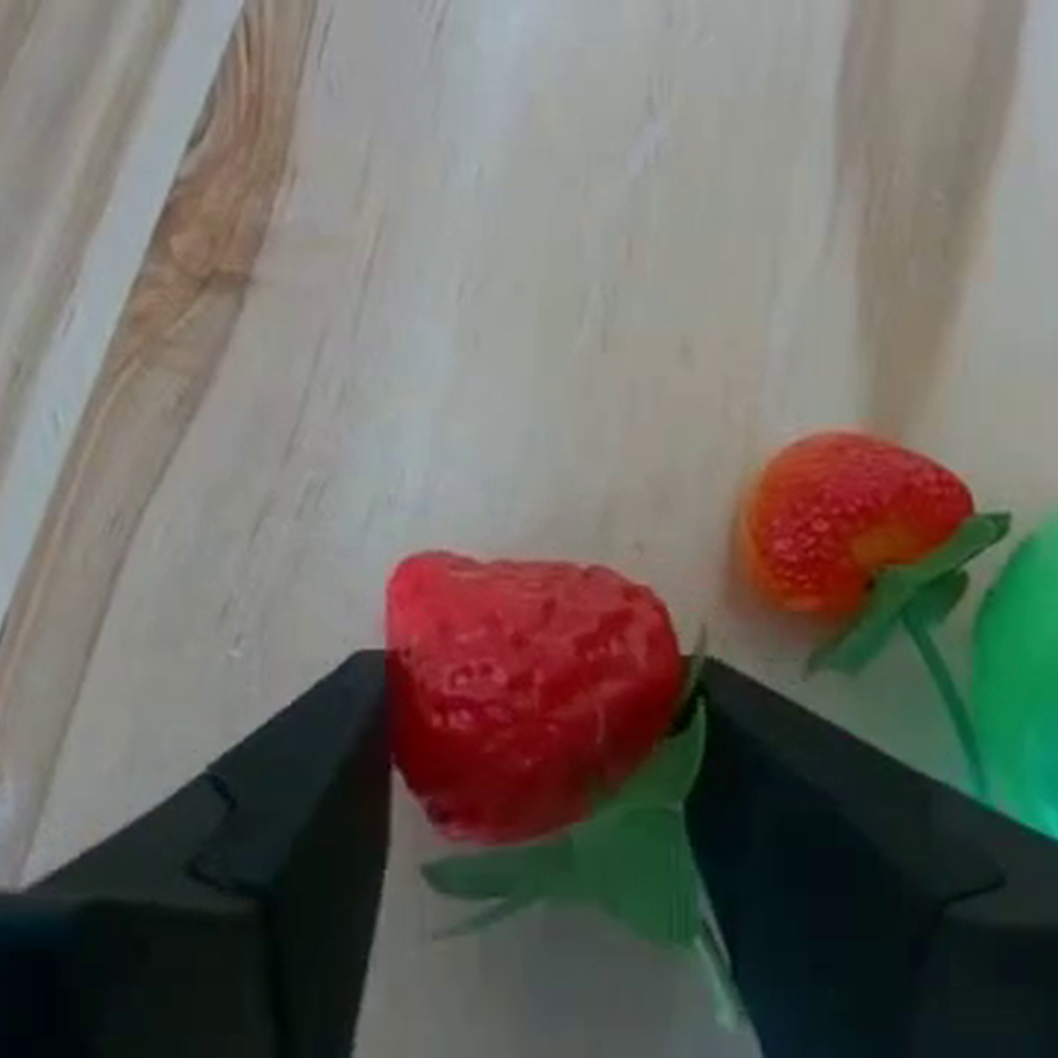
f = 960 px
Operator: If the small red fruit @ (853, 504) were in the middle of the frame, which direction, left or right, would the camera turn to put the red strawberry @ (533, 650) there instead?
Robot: left
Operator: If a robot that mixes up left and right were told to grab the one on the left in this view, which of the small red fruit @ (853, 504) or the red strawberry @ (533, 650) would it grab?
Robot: the small red fruit
